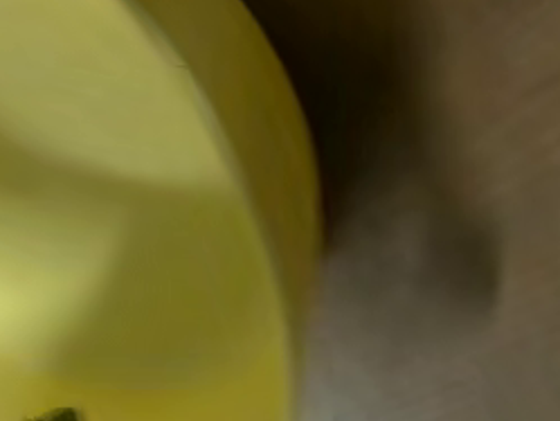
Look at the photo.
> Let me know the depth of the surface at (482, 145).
11.0 centimeters.
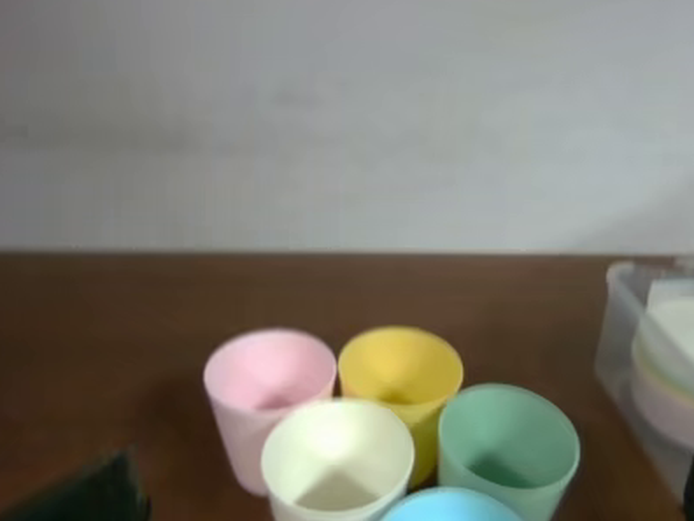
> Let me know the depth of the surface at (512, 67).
56.3 centimeters.
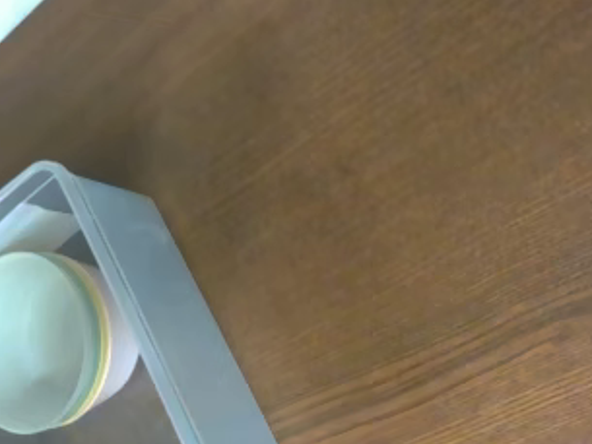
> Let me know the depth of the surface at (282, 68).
42.8 centimeters.
